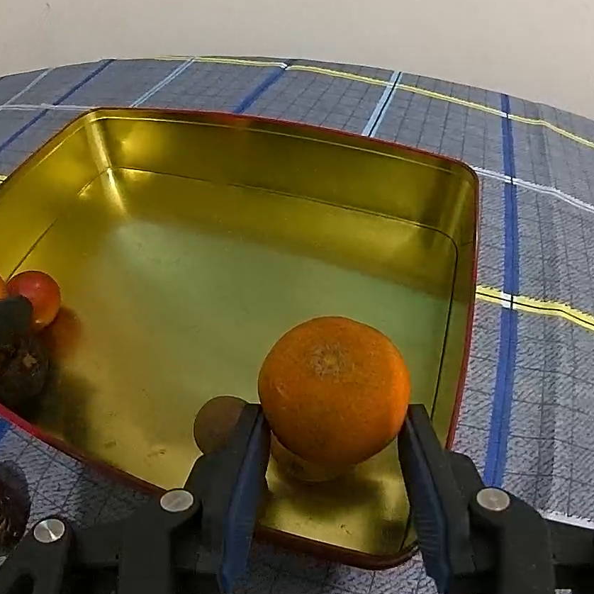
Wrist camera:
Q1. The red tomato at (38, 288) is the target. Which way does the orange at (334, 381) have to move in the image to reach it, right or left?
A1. Left

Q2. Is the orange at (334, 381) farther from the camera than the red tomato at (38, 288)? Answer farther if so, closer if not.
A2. Closer

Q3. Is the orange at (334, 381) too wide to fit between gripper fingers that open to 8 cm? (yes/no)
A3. No

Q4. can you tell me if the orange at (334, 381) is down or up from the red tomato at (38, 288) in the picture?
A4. Down

